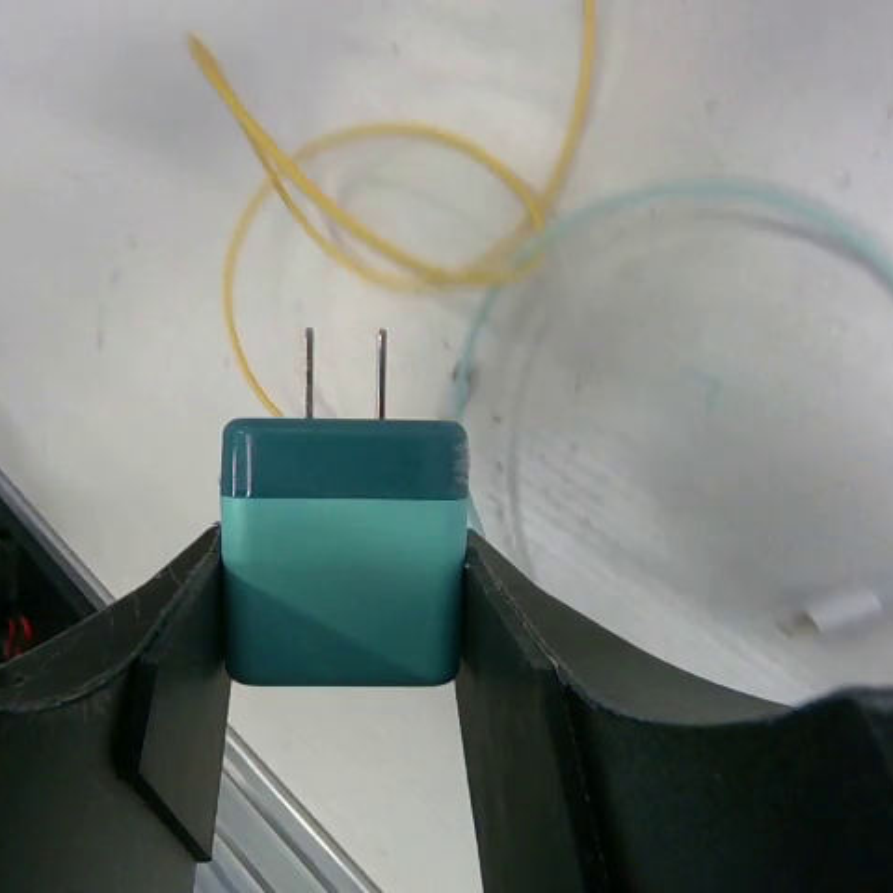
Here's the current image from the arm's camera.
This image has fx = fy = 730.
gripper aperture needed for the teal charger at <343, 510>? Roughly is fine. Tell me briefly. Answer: The width of the teal charger at <343, 510> is 4 cm.
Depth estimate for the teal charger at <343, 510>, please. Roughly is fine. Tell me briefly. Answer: The distance between the lens and the teal charger at <343, 510> is 12 cm.
